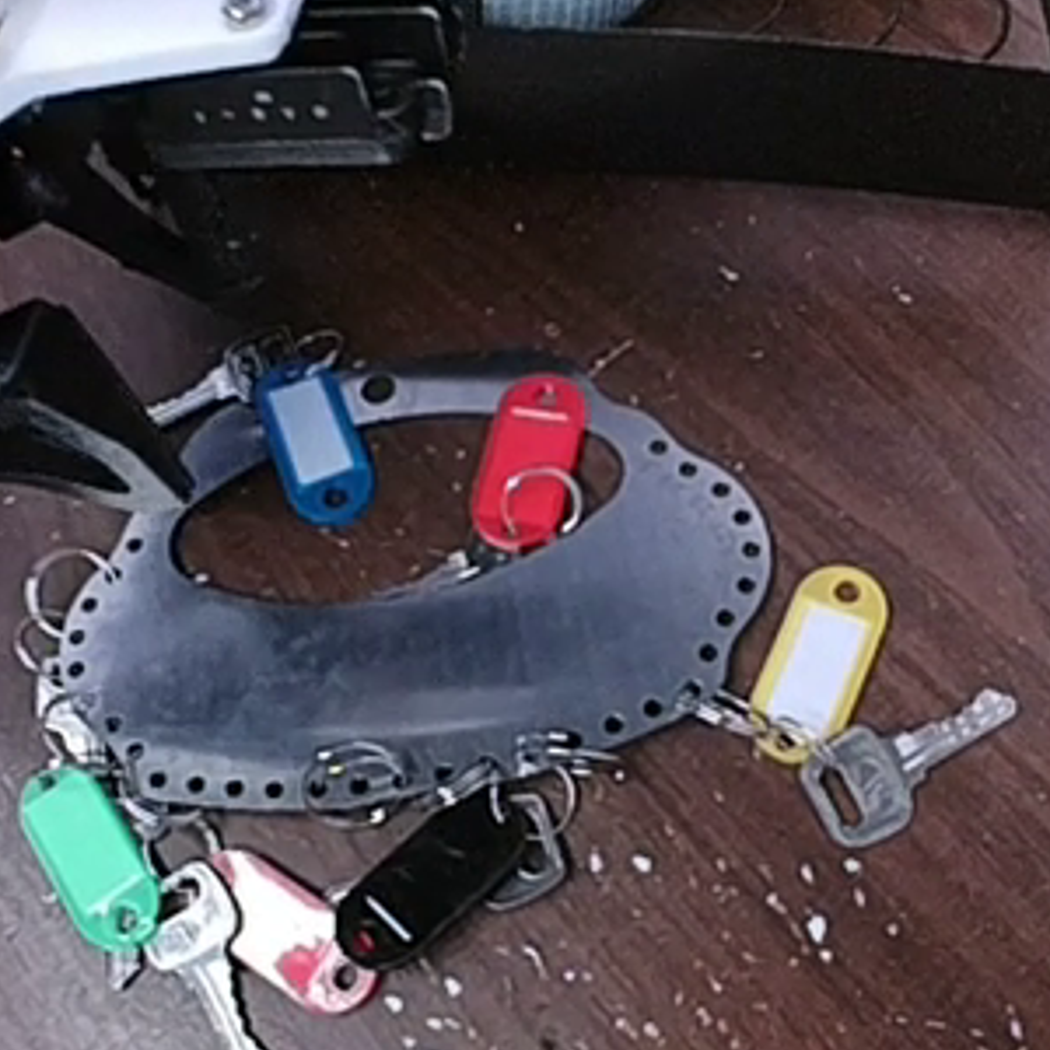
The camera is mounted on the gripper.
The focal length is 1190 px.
Prompt: Would the green-tagged key at pixel x=92, y=859 have a smaller row number than the red-tagged key at pixel x=530, y=495 in an image array where row 0 is the top?
Response: no

Prompt: With the photo rotated by one half turn, is the red-tagged key at pixel x=530, y=495 to the right or left of the green-tagged key at pixel x=92, y=859?
Response: left

Prompt: From the viewpoint of someone looking back toward the camera, is the green-tagged key at pixel x=92, y=859 left of the red-tagged key at pixel x=530, y=495?
Response: no

Prompt: Which of the red-tagged key at pixel x=530, y=495 or the green-tagged key at pixel x=92, y=859 has the larger y coordinate if y increases upward in the image?
Response: the red-tagged key

